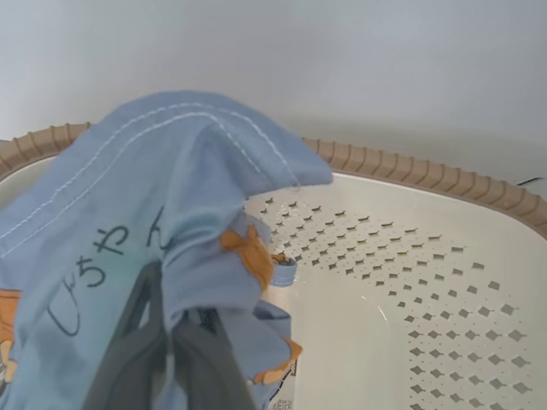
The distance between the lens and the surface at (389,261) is 26.7 cm.
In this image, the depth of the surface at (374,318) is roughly 29.2 cm.
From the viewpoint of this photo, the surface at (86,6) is 12.0 cm away.
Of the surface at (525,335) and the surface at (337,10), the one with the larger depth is the surface at (525,335).
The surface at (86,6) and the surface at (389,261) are 21.9 cm apart.
